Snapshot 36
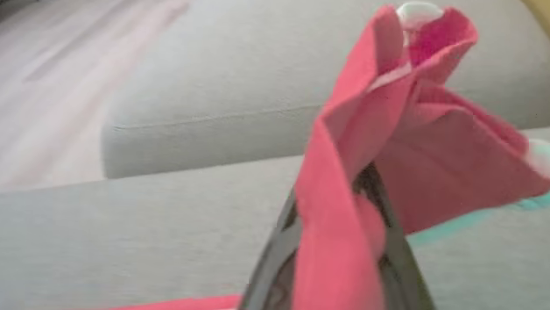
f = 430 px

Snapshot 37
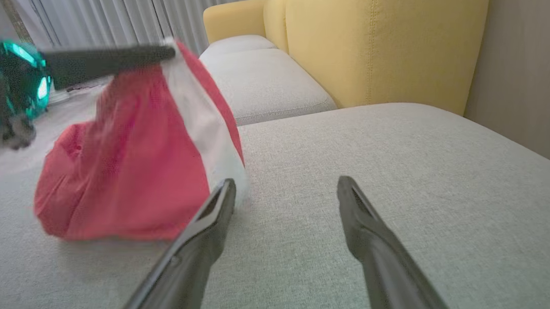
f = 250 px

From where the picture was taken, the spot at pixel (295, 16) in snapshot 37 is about 123.8cm away.
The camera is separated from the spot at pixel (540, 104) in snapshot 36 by 40.9cm.
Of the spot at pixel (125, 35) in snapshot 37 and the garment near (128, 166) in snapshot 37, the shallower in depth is the garment near (128, 166) in snapshot 37.
